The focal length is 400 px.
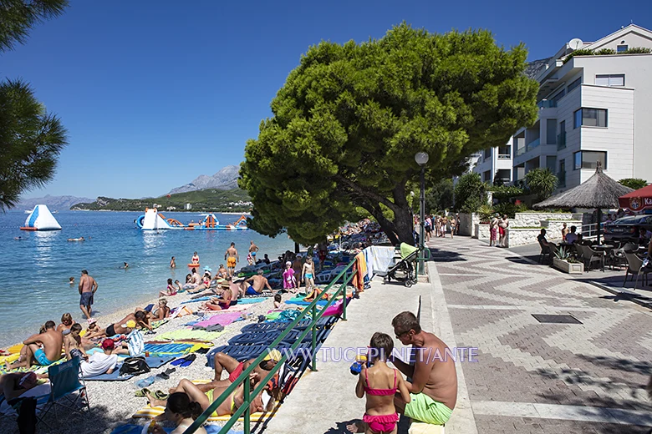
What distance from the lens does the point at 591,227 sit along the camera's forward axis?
2242 centimetres

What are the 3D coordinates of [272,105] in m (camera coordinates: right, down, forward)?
(-2.23, -4.62, 16.73)

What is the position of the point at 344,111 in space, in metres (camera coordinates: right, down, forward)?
(0.65, -3.65, 13.96)

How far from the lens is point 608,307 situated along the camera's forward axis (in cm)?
858

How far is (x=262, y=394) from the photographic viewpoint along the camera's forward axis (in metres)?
4.88

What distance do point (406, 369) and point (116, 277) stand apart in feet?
87.1

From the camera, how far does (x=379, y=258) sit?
12586 mm

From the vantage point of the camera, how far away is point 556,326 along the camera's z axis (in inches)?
287

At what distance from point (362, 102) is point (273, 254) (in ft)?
86.1

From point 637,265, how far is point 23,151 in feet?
41.5

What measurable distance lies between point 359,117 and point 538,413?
11.2m

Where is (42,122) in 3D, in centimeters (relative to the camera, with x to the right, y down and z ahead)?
(-285, -95, 406)

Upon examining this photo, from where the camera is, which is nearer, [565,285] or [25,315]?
[565,285]

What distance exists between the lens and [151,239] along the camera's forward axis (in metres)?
64.2

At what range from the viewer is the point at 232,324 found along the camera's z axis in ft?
35.0

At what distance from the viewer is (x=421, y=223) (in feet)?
37.1

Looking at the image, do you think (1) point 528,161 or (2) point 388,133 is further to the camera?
(1) point 528,161

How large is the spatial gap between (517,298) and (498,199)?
1001 inches

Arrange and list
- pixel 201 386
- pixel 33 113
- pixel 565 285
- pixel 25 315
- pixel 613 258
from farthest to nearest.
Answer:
pixel 25 315 → pixel 613 258 → pixel 565 285 → pixel 201 386 → pixel 33 113

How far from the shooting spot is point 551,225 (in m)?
23.2

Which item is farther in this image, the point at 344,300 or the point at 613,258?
the point at 613,258

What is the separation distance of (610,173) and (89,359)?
102 ft

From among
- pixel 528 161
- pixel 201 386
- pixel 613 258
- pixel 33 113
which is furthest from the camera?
pixel 528 161
